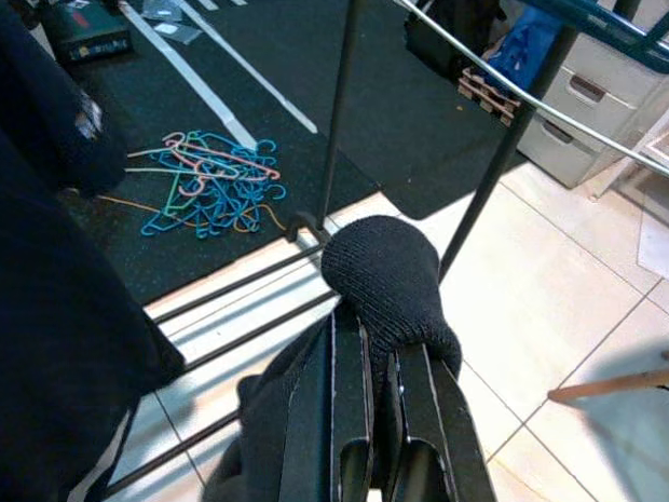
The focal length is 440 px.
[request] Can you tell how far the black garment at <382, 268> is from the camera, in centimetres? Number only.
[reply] 9.7
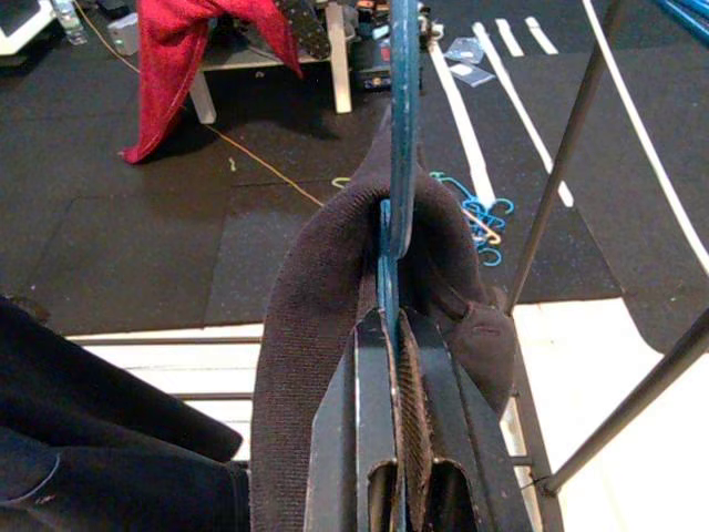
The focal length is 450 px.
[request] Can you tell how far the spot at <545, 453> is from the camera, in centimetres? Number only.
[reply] 73.0
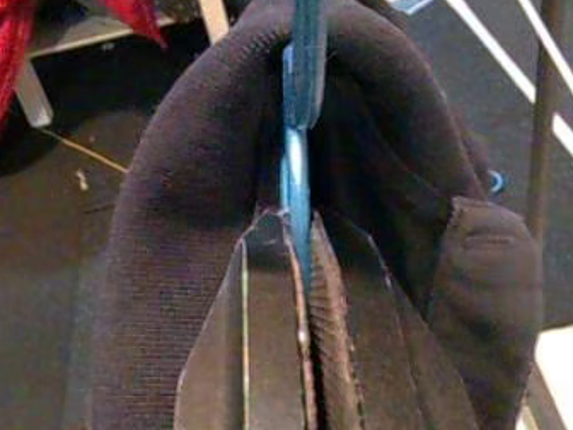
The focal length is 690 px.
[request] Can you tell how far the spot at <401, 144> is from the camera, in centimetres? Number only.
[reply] 12.7
